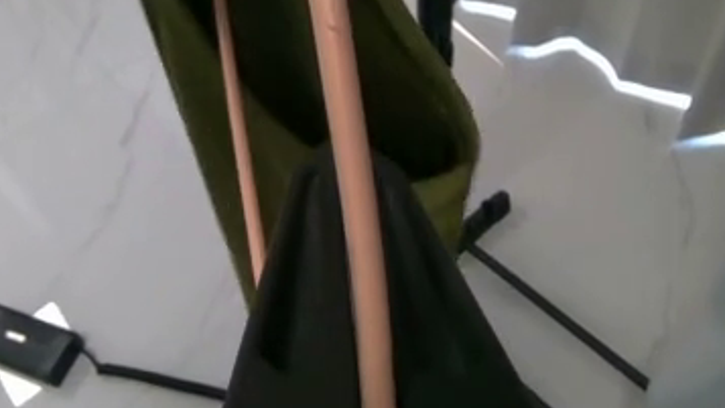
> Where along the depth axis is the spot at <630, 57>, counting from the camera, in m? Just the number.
1.408
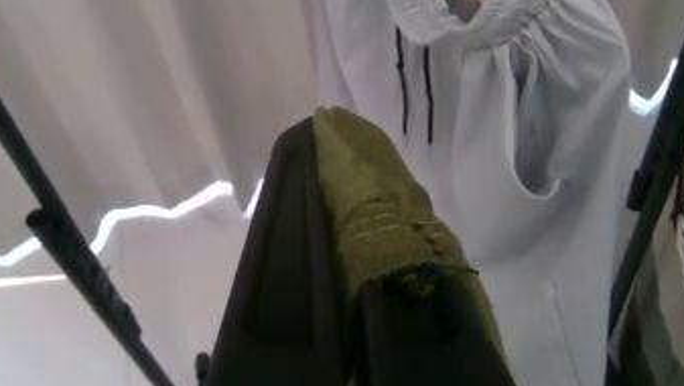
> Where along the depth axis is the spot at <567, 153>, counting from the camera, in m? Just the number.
0.515
